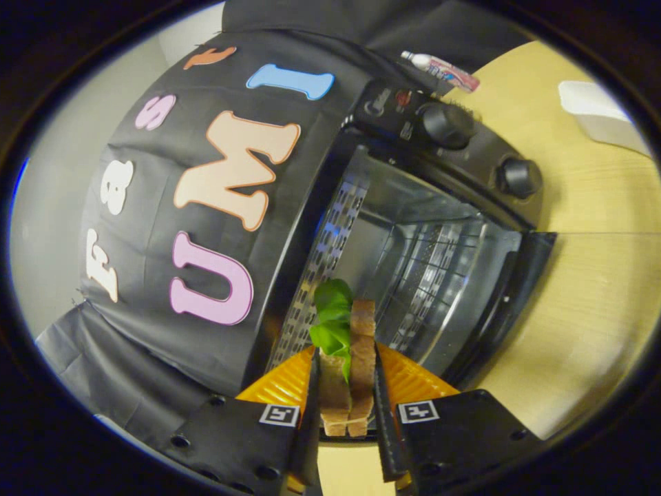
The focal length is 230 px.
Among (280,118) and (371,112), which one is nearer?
(371,112)

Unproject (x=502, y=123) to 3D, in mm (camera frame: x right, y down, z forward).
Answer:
(262, -231, 219)

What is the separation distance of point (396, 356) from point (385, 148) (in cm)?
13.8

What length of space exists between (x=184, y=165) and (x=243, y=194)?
25.9 centimetres

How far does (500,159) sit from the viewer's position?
0.119m

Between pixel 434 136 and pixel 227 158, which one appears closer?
pixel 434 136

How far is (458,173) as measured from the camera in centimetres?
11.9

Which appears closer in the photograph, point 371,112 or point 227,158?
point 371,112

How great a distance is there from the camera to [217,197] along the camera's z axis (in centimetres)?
59.3

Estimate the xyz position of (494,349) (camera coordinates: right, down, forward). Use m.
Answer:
(0.129, 0.092, 0.126)

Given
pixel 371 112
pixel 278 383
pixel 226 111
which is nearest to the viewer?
pixel 278 383

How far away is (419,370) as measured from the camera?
3.58 inches

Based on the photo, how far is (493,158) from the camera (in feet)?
0.387

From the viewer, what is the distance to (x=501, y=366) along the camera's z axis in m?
0.125

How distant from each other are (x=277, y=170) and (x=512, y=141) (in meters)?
0.579

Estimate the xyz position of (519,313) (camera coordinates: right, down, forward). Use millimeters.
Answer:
(142, 55, 119)

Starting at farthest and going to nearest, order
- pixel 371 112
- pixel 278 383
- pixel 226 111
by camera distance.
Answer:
pixel 226 111 > pixel 371 112 > pixel 278 383

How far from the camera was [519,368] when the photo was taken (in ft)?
0.347

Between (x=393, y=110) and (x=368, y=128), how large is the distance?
0.96 inches

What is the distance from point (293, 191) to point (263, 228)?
14.6cm

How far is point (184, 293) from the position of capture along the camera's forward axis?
0.608 m

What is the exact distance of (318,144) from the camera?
0.612m

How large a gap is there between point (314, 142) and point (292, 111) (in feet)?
0.521
